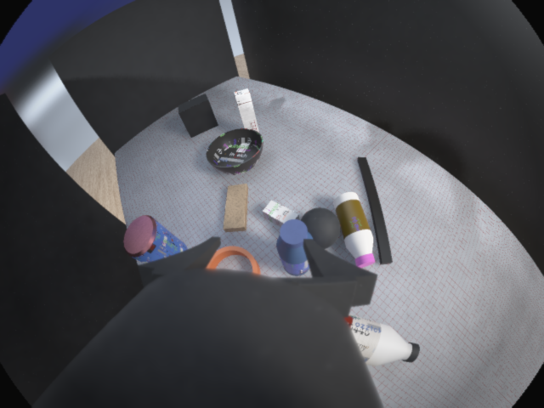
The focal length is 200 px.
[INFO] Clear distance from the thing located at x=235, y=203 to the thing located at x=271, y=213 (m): 0.034 m
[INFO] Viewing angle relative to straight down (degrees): 34 degrees
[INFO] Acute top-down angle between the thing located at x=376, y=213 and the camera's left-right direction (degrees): 87 degrees
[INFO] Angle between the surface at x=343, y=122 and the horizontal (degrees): 0 degrees
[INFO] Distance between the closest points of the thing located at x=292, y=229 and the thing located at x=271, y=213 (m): 0.031 m
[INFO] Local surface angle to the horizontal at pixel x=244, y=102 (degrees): 90 degrees
